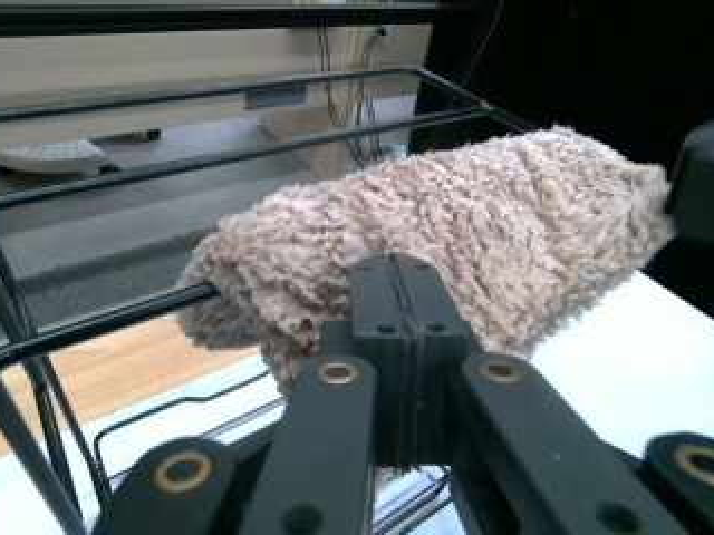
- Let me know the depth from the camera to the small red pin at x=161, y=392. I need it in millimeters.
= not in frame
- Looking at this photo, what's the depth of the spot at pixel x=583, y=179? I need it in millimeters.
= 137
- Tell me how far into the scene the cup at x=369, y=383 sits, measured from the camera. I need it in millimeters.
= cup not found
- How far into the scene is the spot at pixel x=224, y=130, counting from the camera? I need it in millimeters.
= 2050
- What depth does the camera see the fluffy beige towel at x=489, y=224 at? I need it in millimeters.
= 128
